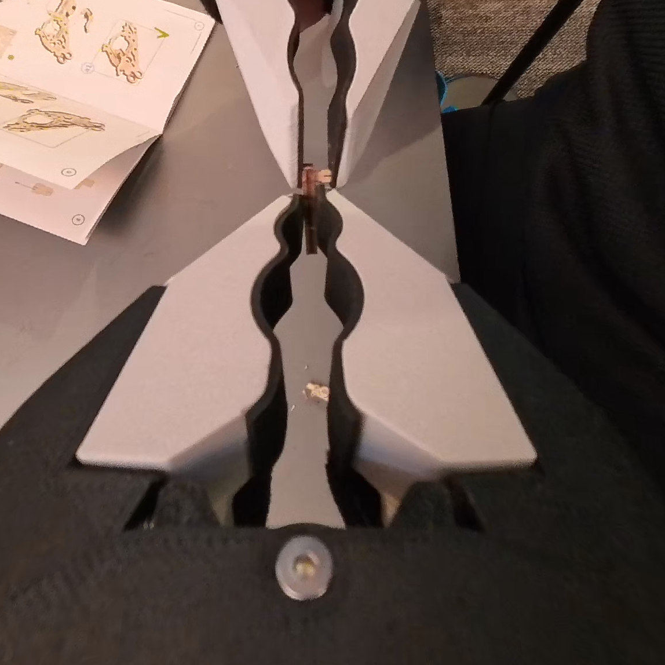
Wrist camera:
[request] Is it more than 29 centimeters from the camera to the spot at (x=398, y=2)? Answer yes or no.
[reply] no
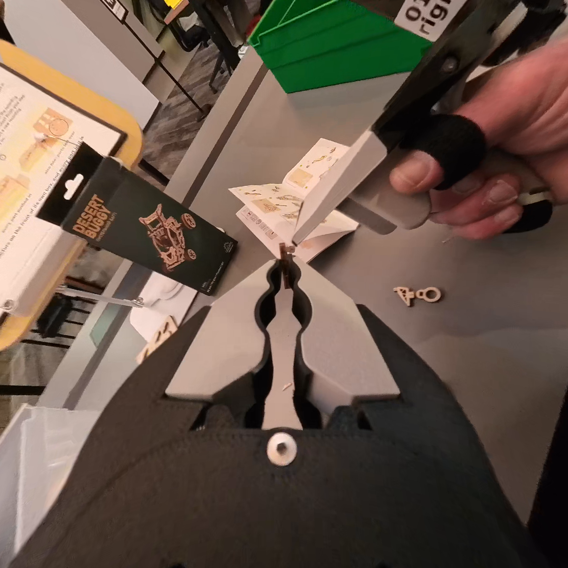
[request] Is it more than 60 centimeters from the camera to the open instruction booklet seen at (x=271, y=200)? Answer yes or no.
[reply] no
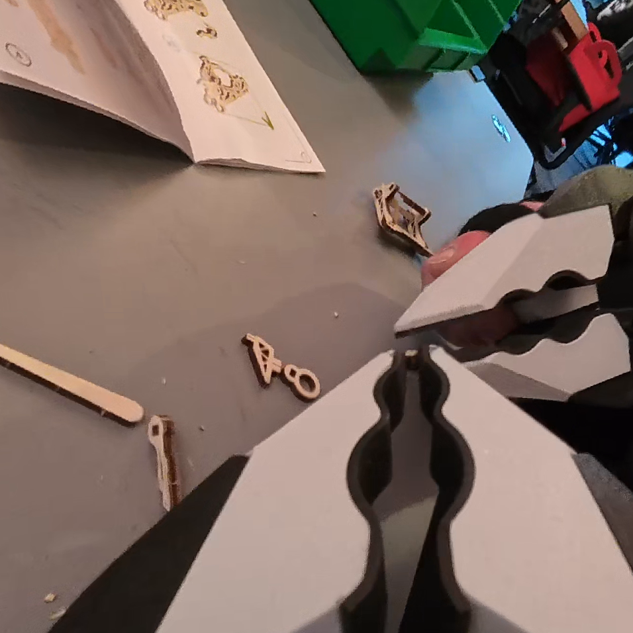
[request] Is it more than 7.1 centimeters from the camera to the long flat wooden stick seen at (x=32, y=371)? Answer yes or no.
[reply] yes
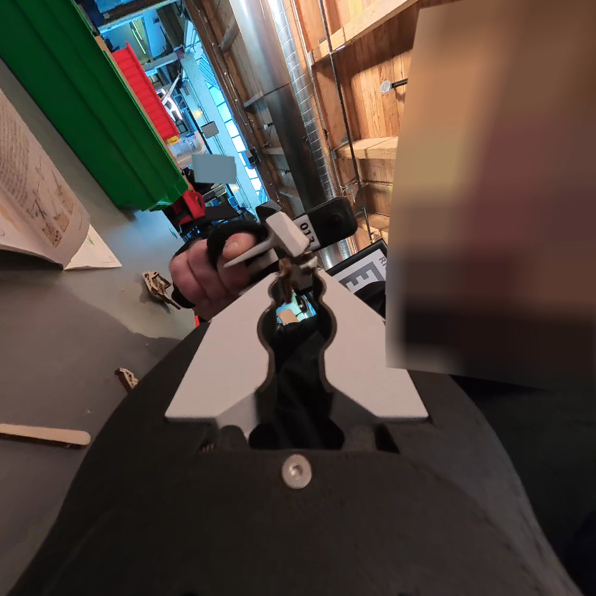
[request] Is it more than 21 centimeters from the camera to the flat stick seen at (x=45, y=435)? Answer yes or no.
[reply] no
